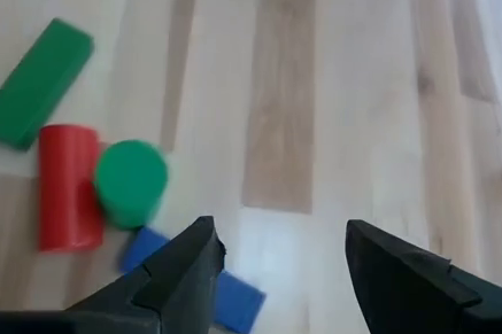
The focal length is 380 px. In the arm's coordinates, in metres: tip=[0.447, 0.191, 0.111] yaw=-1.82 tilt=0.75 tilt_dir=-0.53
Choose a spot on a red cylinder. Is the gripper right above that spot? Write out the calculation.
Red cylinder: pixel (71, 217)
Spot straight below the gripper: (219, 269)
Error right in the picture ≈ -0.076 m
Error up in the picture ≈ 0.018 m
Picture right, in the arm's axes = (cos(yaw), sin(yaw)) = (cos(-1.82), sin(-1.82)) = (-0.247, -0.969)
Picture up, in the arm's axes = (-sin(yaw), cos(yaw)) = (0.969, -0.247)
Move = error right * picture right + error up * picture up = -0.076 * (-0.247, -0.969) + 0.018 * (0.969, -0.247) = (0.036, 0.069) m
New position = tip + move = (0.447, 0.191) + (0.036, 0.069) = (0.483, 0.260) m
Distance to move = sqrt(0.036^2 + 0.069^2) = 0.078 m
Lined up (within 0.02 m)? 0.078 >= 0.02, so no
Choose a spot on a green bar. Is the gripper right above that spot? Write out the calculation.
Green bar: pixel (12, 119)
Spot straight below the gripper: (219, 269)
Error right in the picture ≈ -0.113 m
Error up in the picture ≈ 0.067 m
Picture right, in the arm's axes = (cos(yaw), sin(yaw)) = (cos(-1.82), sin(-1.82)) = (-0.247, -0.969)
Picture up, in the arm's axes = (-sin(yaw), cos(yaw)) = (0.969, -0.247)
Move = error right * picture right + error up * picture up = -0.113 * (-0.247, -0.969) + 0.067 * (0.969, -0.247) = (0.093, 0.093) m
New position = tip + move = (0.447, 0.191) + (0.093, 0.093) = (0.540, 0.284) m
Distance to move = sqrt(0.093^2 + 0.093^2) = 0.132 m
Lined up (within 0.02 m)? 0.132 >= 0.02, so no
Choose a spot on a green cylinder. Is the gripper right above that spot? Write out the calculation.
Green cylinder: pixel (132, 175)
Spot straight below the gripper: (219, 269)
Error right in the picture ≈ -0.049 m
Error up in the picture ≈ 0.030 m
Picture right, in the arm's axes = (cos(yaw), sin(yaw)) = (cos(-1.82), sin(-1.82)) = (-0.247, -0.969)
Picture up, in the arm's axes = (-sin(yaw), cos(yaw)) = (0.969, -0.247)
Move = error right * picture right + error up * picture up = -0.049 * (-0.247, -0.969) + 0.030 * (0.969, -0.247) = (0.041, 0.040) m
New position = tip + move = (0.447, 0.191) + (0.041, 0.040) = (0.488, 0.231) m
Distance to move = sqrt(0.041^2 + 0.040^2) = 0.057 m
Lined up (within 0.02 m)? 0.057 >= 0.02, so no
